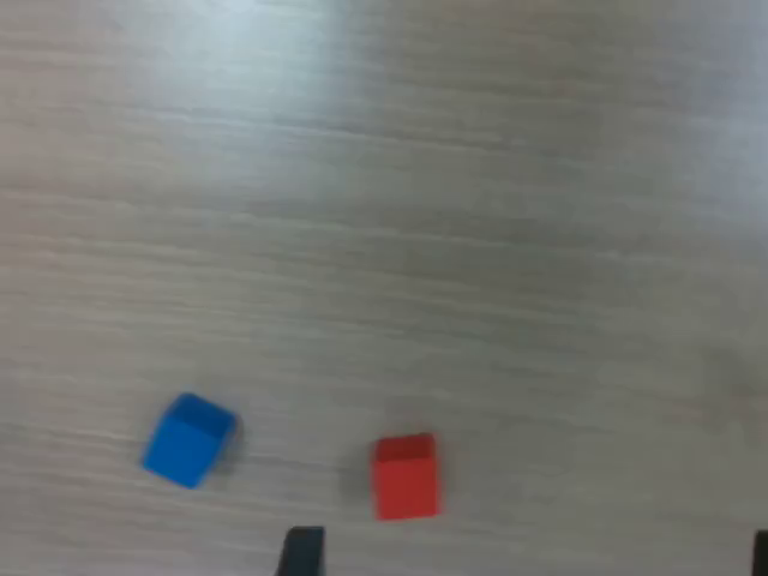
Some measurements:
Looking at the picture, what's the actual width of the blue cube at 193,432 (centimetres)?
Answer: It measures about 2.6 centimeters.
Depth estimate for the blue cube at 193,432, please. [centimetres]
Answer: Roughly 29.1 centimeters from the viewpoint.
